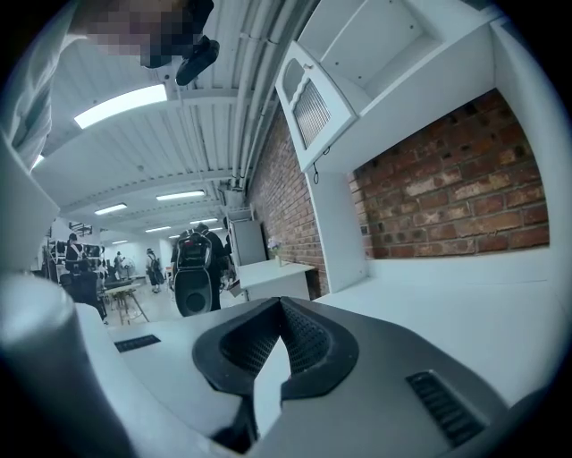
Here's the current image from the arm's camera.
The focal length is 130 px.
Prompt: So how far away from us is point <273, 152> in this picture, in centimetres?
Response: 153.6 cm

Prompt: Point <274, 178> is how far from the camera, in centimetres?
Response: 161.4 cm

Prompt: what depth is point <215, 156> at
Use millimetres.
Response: 2228 mm

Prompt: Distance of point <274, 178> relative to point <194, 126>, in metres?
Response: 1.452 m

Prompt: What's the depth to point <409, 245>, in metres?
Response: 0.430 m

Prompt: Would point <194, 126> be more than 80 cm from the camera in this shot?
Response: Yep

